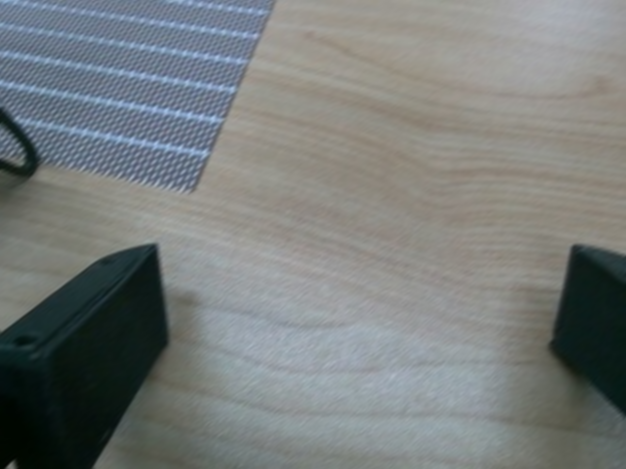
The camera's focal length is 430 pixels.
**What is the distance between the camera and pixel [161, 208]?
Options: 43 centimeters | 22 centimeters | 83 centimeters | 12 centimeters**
12 centimeters

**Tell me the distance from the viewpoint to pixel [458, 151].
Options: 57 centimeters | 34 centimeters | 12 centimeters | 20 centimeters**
12 centimeters

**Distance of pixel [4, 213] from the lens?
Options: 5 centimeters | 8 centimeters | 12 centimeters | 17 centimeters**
12 centimeters

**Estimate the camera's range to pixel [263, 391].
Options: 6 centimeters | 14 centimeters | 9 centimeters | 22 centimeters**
9 centimeters

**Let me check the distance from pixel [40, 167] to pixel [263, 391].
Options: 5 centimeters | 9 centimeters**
9 centimeters

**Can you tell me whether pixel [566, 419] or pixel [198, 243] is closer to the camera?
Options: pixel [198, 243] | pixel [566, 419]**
pixel [566, 419]

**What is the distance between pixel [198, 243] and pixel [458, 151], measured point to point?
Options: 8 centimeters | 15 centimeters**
8 centimeters

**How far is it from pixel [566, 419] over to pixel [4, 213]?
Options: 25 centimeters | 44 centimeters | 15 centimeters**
15 centimeters

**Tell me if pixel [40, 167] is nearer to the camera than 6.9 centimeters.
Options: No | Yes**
No

